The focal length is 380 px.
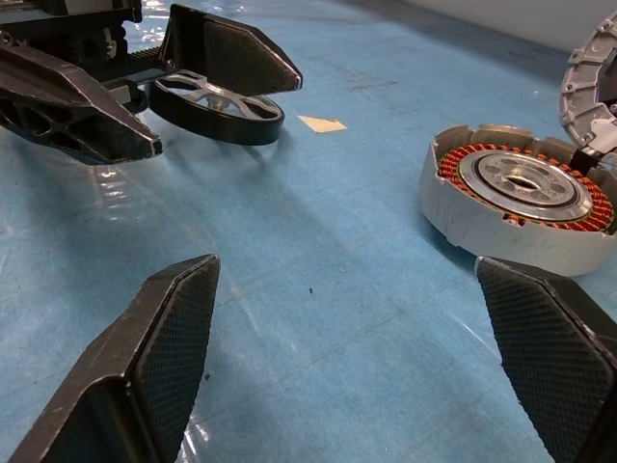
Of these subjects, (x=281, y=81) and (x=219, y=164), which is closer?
(x=281, y=81)

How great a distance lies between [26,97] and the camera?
10.1 centimetres

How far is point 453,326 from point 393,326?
25 millimetres

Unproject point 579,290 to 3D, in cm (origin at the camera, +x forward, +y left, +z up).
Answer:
(7.4, -5.4, -1.1)

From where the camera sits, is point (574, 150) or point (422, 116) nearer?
point (574, 150)

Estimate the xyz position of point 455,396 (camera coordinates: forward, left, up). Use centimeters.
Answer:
(13.1, -5.2, -5.6)

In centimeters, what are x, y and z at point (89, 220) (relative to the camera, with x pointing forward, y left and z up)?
(17.6, 10.1, 0.7)

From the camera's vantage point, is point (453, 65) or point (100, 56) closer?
point (100, 56)

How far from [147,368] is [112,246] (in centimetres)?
12.2

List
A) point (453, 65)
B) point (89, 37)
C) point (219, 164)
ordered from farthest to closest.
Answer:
point (453, 65) > point (219, 164) > point (89, 37)

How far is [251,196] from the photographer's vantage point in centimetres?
20.5

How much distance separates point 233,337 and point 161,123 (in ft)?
0.570

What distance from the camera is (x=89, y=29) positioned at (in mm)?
143

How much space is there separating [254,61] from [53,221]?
0.385 ft

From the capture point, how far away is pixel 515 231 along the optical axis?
5.94 inches

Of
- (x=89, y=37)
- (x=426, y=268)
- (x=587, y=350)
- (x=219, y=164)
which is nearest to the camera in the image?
(x=587, y=350)

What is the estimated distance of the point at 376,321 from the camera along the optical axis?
0.499 ft

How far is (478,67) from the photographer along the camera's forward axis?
440mm

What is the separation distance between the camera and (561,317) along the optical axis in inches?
2.71

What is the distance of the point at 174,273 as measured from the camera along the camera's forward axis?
82 mm

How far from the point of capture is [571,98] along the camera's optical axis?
20.2 centimetres

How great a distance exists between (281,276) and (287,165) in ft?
0.294

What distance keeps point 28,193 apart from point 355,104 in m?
0.236
